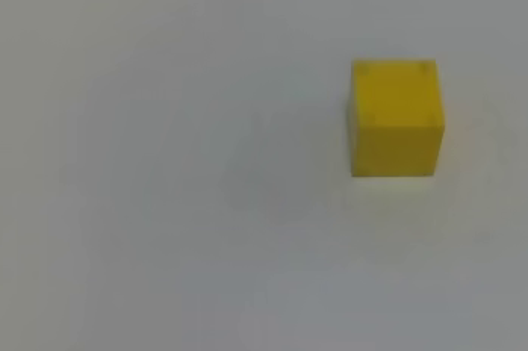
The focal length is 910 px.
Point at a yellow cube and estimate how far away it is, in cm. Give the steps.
Position in the image: (394, 118)
Endpoints: (397, 61), (397, 176)
Span in the image = 176 − 61 = 115 px
True span ≈ 5.5 cm
Distance = focal length × true span / span in the image = 910 × 5.5 / 115 = 43.5 cm
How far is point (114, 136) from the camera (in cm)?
44.5
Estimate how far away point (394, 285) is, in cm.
40.8
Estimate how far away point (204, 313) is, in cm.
39.2
